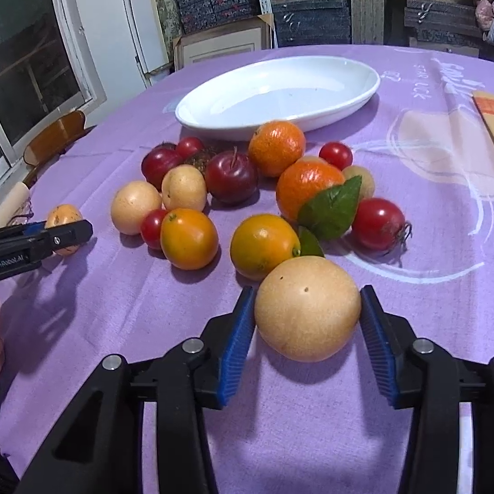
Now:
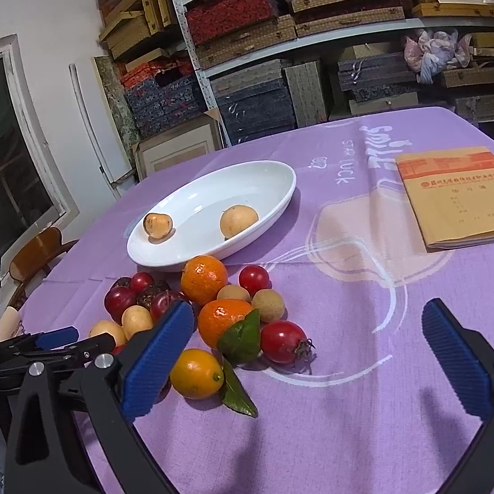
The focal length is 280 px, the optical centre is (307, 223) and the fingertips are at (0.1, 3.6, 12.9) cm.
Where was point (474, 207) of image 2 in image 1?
out of view
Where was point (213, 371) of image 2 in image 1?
[292, 244]
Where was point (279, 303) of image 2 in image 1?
[371, 183]
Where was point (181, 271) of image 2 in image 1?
[245, 137]
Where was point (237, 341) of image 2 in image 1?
[326, 210]
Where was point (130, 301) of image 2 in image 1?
[175, 164]
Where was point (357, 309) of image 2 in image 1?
[448, 208]
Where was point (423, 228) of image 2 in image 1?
out of view
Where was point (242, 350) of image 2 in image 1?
[328, 223]
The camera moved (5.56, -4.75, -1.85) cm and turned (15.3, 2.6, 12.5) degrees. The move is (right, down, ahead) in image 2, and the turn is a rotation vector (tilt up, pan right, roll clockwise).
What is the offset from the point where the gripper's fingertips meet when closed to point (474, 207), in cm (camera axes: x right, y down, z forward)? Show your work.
In image 1: out of view, so can't triangulate
Depth ≈ 25.3 cm
Right of the camera ≈ 17.4 cm
Down from the camera ≈ -1.7 cm
From the fingertips = (right, down, depth) - fingertips = (17.4, -1.7, 25.3) - (0.1, 3.6, 12.9) = (17.3, -5.3, 12.4) cm
Between the fingers? no
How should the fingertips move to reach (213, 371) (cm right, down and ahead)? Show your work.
In image 1: (292, 244)
Lens distortion: too large to triangulate
Depth ≈ 15.8 cm
Right of the camera ≈ -6.2 cm
Down from the camera ≈ 9.8 cm
From the fingertips = (right, down, depth) - fingertips = (-6.2, 9.8, 15.8) - (0.1, 3.6, 12.9) = (-6.3, 6.2, 2.9) cm
Between the fingers? no
